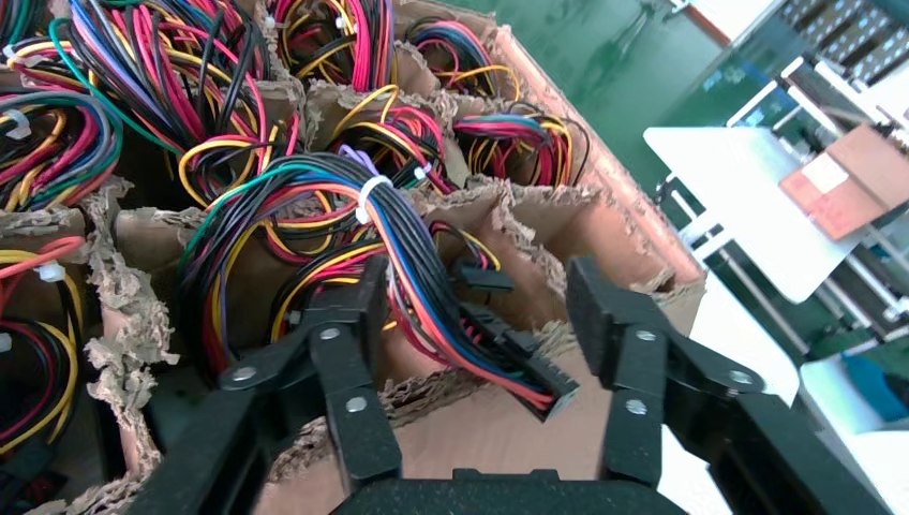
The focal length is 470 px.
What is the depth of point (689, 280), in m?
0.276
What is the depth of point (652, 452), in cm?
7.9
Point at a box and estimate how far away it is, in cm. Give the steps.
Location: (822, 188)
Opposite edges: (802, 167), (861, 226)
Size in the image = √((861 − 802)² + (226 − 167)²) = 83 px
Actual size ≈ 23.6 cm
Distance from the camera = focal length × actual size / size in the image = 470 × 23.6 / 83 = 133.6 cm
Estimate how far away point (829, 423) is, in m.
1.339
